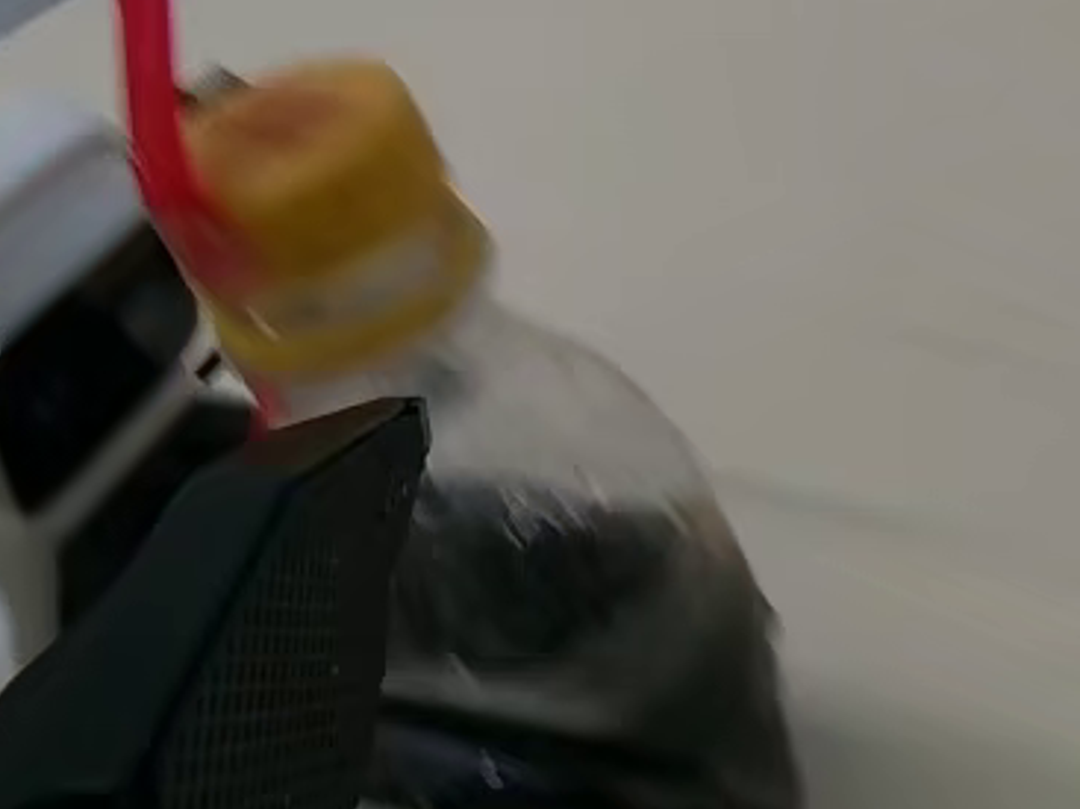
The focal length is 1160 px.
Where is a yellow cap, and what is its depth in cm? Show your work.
Pixel: (319, 163)
Endpoints: (256, 81), (383, 352)
Size in the image = √((383 − 256)² + (352 − 81)²) = 299 px
True size ≈ 3.4 cm
Depth = focal length × true size / size in the image = 1160 × 3.4 / 299 = 13.2 cm
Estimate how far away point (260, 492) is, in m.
0.075
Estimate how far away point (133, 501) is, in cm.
16.5
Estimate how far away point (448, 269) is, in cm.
13.5
